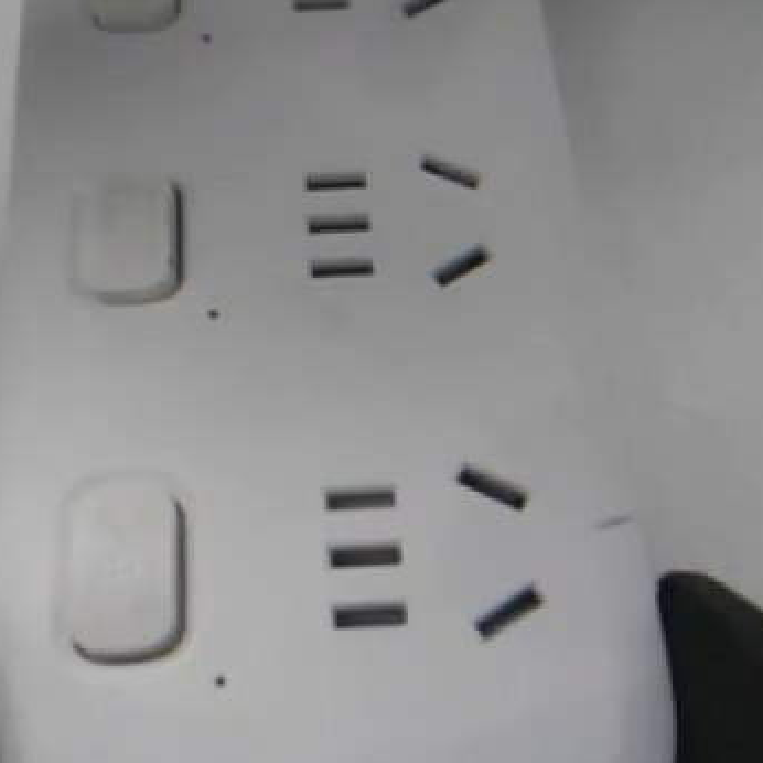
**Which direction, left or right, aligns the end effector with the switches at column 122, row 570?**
left

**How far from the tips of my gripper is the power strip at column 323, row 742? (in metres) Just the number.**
0.02

